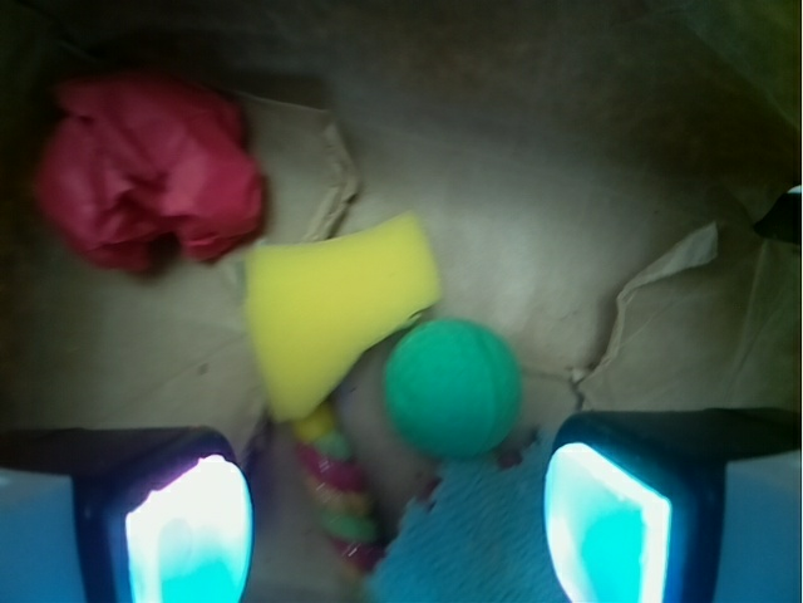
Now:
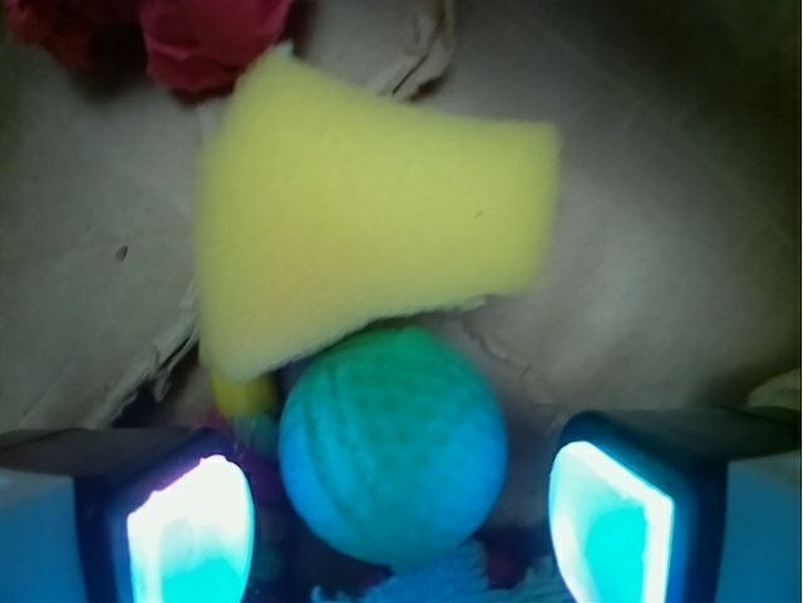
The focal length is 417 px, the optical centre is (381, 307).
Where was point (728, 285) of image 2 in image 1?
[585, 237]
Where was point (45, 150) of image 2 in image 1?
[126, 324]
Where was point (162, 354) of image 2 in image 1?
[257, 418]
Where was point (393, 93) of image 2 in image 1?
[331, 214]
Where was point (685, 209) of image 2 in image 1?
[536, 203]
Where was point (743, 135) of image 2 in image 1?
[552, 144]
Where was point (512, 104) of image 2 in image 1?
[405, 186]
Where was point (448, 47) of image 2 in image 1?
[354, 174]
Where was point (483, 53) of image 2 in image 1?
[376, 163]
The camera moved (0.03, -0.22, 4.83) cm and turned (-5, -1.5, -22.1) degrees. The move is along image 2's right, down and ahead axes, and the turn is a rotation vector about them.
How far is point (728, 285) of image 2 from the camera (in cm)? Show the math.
In image 1: (585, 237)
Lens distortion: too large to triangulate
Estimated depth ≈ 9.0 cm
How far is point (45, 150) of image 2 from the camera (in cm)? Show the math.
In image 1: (126, 324)
Lens distortion: too large to triangulate
Estimated depth ≈ 8.5 cm
